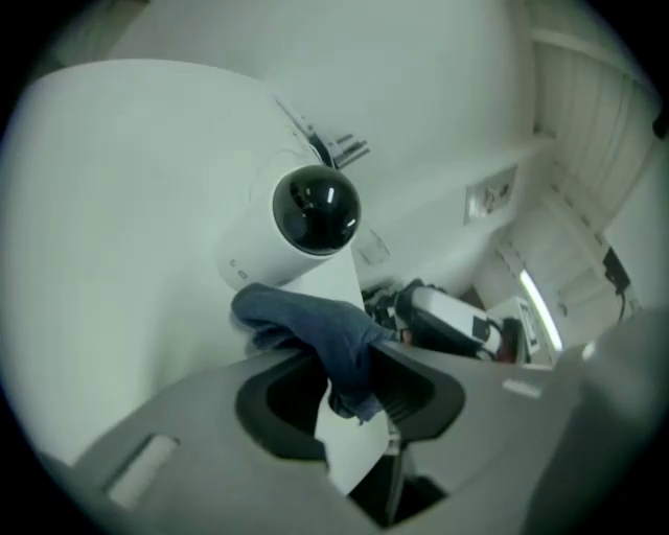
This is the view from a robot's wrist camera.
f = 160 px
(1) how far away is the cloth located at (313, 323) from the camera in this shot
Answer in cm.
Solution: The camera is 9.0 cm from the cloth located at (313, 323).
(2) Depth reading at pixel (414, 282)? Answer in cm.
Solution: Estimated at 168.0 cm.
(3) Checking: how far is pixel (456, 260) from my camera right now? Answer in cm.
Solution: It's about 174.4 cm away.
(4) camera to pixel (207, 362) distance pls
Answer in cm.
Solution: About 7.0 cm.
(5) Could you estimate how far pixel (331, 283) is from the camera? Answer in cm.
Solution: It's about 25.7 cm away.
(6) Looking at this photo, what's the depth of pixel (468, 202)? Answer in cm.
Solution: 98.6 cm from the camera.
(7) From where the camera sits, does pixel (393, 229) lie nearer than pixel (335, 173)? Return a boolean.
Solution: false
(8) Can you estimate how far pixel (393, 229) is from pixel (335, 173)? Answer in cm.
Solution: Around 115.5 cm.
